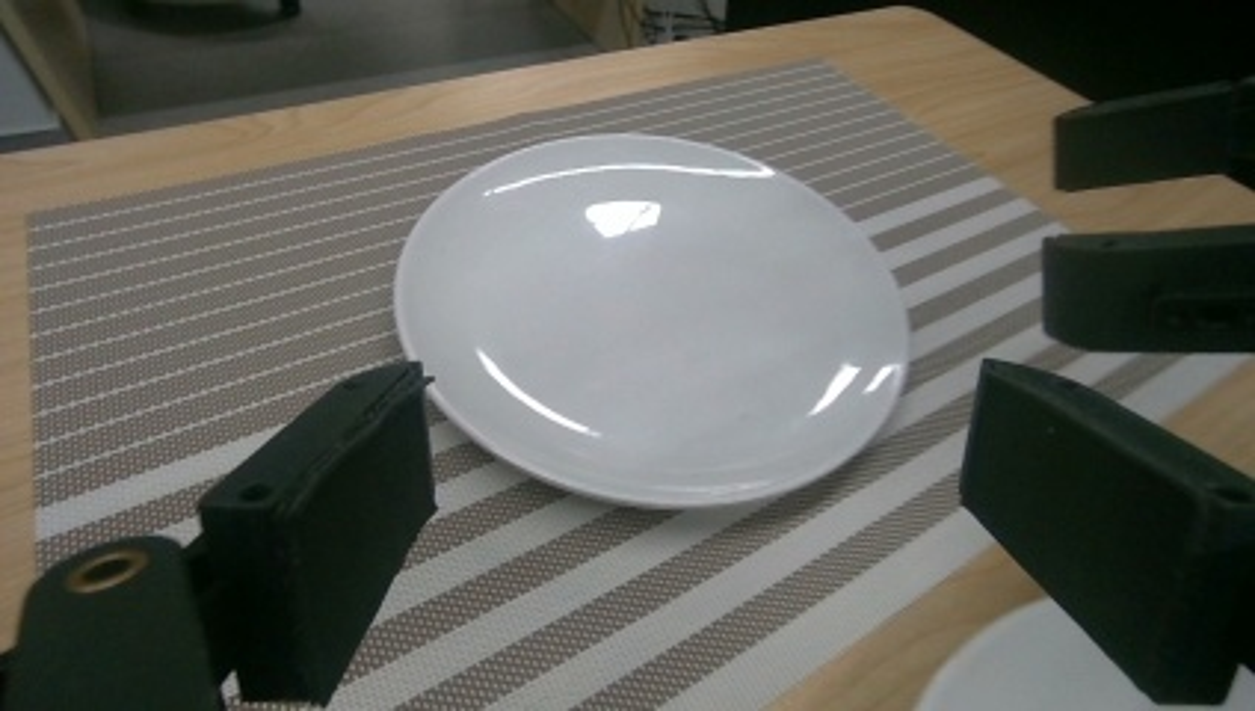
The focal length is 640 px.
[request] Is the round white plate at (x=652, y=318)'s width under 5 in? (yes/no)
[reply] No
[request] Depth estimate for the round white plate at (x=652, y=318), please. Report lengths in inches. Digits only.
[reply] 10.3
